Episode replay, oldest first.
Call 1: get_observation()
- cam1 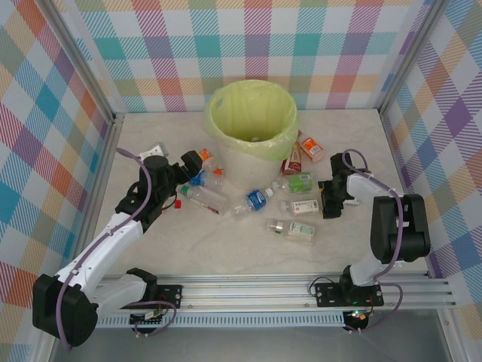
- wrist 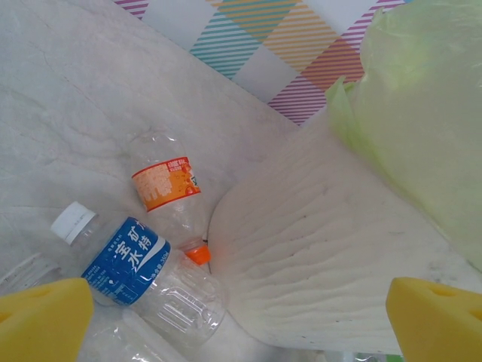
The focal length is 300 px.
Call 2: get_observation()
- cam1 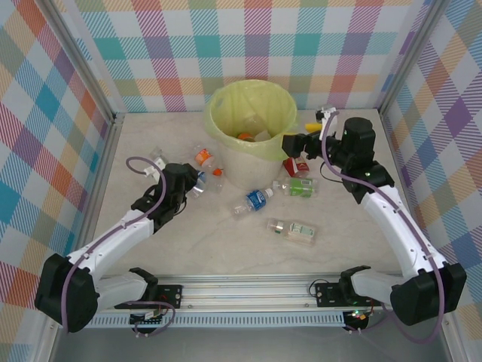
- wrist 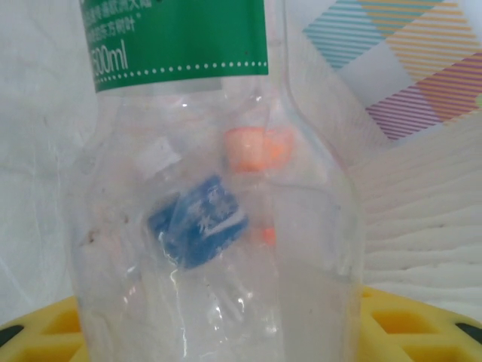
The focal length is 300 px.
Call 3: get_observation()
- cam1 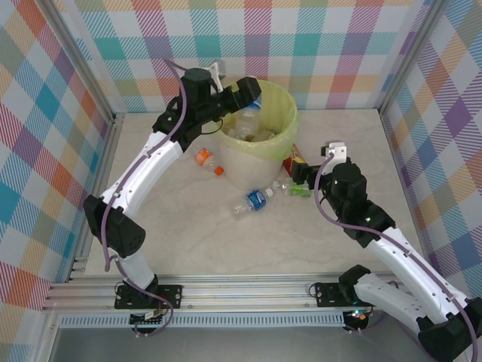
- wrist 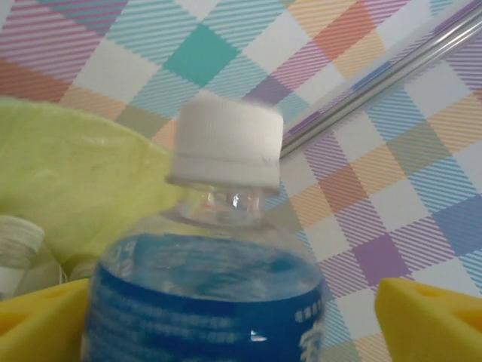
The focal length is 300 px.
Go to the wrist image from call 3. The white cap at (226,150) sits 8 centimetres from the camera.
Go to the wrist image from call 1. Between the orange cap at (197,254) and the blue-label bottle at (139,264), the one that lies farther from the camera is the orange cap.
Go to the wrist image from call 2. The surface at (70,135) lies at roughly 21 centimetres from the camera.
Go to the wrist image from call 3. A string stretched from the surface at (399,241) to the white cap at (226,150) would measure 64 centimetres.
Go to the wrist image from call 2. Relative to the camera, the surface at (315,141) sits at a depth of 38 centimetres.
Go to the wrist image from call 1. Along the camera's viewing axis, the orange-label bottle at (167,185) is 30 centimetres out.
